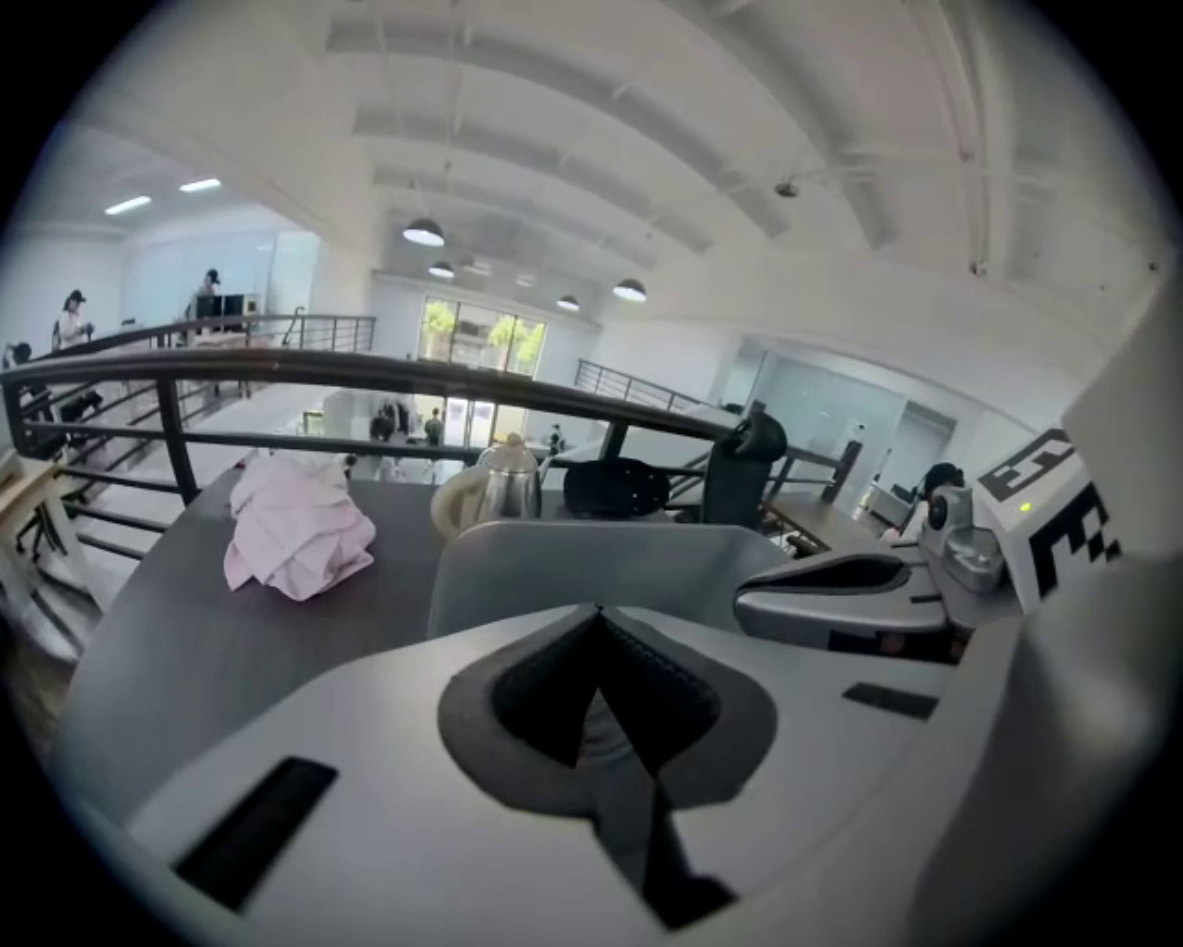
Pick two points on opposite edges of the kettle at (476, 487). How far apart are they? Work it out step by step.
Physical size ~ 17.3 cm
Edge pixels: (433, 498), (539, 472)
Size in pixels = sqrt((539 - 433)**2 + (498 - 472)**2) = 109 px
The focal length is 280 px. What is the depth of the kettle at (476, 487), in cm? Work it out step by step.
Distance from the camera = focal length * physical size / size in pixels = 280 * 17.3 / 109 = 44.4 cm
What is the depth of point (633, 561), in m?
0.284
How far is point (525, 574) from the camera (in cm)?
23.6
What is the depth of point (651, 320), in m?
5.237
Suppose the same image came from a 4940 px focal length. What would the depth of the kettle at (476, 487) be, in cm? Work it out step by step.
Distance from the camera = focal length * physical size / size in pixels = 4940 * 17.3 / 109 = 784.1 cm
